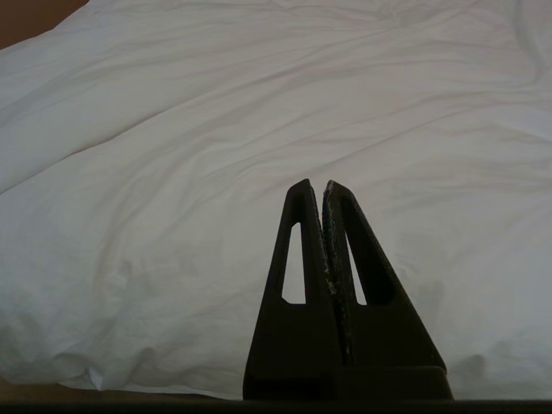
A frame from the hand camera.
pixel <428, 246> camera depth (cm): 35.6
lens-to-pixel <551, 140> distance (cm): 44.8
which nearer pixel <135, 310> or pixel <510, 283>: pixel <510, 283>
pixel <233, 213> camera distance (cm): 39.1
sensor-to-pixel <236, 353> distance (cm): 35.8
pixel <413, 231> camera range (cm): 36.6
